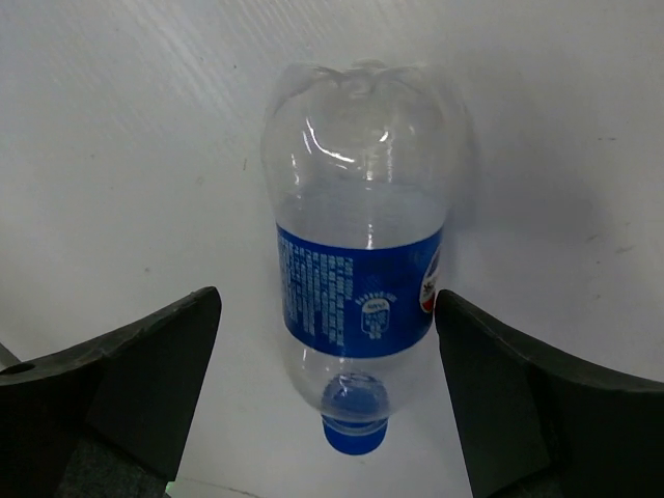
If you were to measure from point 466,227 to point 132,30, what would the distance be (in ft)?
0.499

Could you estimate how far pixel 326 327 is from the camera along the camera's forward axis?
12.9cm

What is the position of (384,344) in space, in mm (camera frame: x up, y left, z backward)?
(-32, -14, -131)

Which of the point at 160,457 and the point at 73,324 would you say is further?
the point at 73,324

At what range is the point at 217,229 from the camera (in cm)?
18.8

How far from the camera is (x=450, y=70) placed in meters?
0.142

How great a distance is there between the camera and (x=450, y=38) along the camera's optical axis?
5.40 inches

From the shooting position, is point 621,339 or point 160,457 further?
point 621,339

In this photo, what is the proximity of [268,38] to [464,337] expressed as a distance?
12.3 centimetres

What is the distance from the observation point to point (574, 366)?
79 millimetres

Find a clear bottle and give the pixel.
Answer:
(358, 259)

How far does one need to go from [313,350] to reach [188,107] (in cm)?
10.9

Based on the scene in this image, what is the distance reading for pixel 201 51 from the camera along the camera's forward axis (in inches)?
6.05

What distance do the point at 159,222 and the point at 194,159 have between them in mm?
39

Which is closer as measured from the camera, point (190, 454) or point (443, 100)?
point (443, 100)

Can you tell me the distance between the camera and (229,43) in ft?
0.494

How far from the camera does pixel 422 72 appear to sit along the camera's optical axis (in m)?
0.143

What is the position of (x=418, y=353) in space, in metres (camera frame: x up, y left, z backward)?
(-0.053, -0.038, -0.200)
